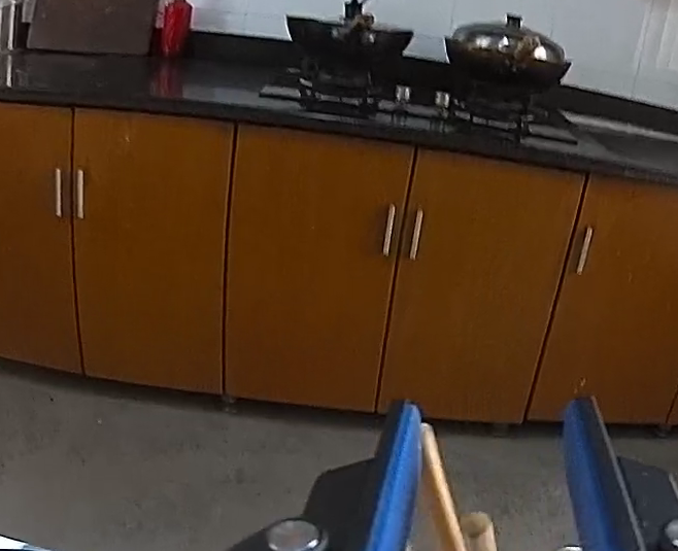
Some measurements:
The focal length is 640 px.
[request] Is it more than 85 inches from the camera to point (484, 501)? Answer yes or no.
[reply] no
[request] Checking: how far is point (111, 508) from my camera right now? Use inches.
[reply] The camera is 46.9 inches from point (111, 508).
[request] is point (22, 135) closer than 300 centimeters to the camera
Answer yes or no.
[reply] yes
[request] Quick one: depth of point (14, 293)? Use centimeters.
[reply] 141.9 centimeters, roughly.
